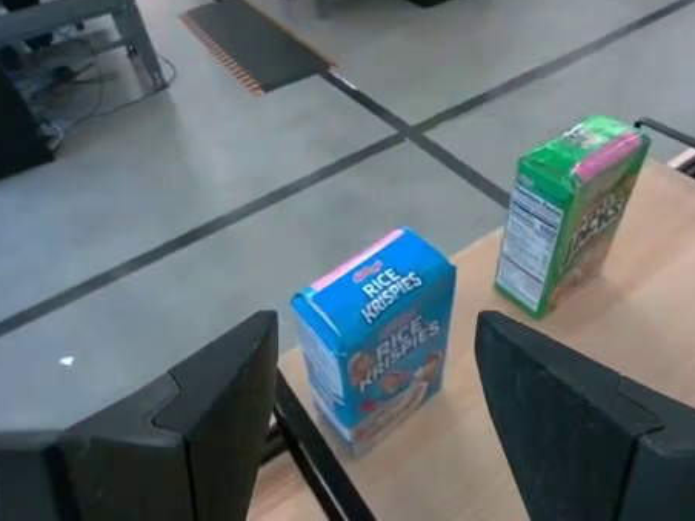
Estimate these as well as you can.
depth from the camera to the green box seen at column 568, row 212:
27.9 cm
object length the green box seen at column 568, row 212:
13.7 cm
